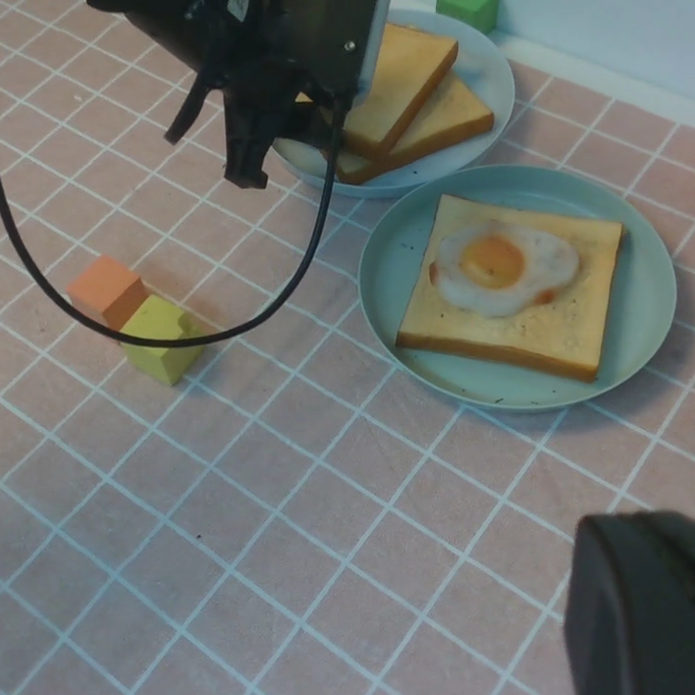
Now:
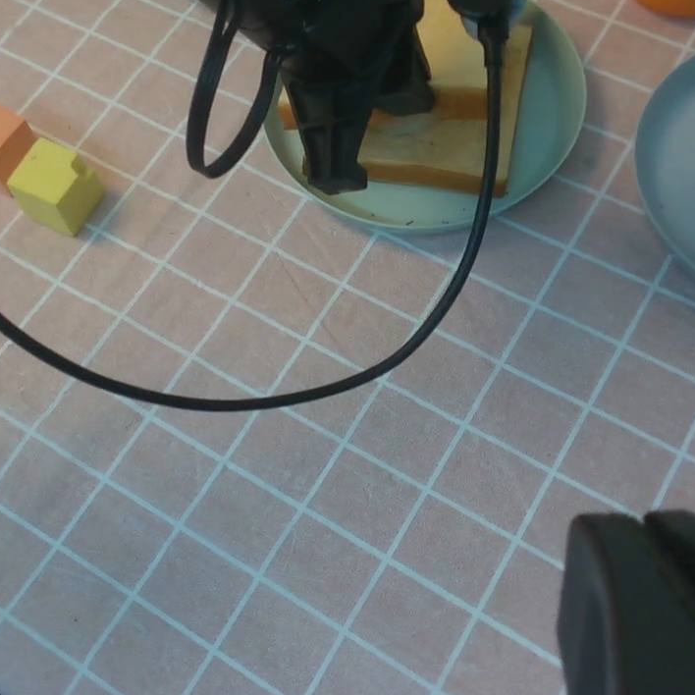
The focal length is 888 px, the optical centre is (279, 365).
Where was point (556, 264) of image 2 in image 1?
[643, 453]
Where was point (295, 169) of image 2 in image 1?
[389, 338]
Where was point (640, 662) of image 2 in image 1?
on the gripper
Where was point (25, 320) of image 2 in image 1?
[119, 463]
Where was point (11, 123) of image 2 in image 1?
[127, 278]
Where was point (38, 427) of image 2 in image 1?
[122, 571]
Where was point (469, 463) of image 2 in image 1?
[550, 651]
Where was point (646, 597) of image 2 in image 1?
on the gripper
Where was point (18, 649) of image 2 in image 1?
out of view
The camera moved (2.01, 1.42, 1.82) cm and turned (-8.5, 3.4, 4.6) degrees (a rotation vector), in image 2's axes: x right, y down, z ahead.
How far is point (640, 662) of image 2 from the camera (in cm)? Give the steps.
In image 1: it moves with the camera, so can't triangulate
Estimated depth ≈ 8.4 cm
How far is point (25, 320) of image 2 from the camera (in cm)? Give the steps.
In image 1: (119, 463)
Lens distortion: small
Corrected for the turn = (119, 463) rotated by (8.5, -3.4, -4.6) degrees = (68, 346)
Disparity in x = 68 − 25 = 43 px
Pixels from centre = 68 − 279 = -211 px
Depth = (focal length × move right − pixels from centre × move ahead) / disparity = (888 × 2.01 − (-211) × 1.82) / 43 = (1784.88 − (-384.02)) / 43 = 2168.9 / 43 = 50.4 cm
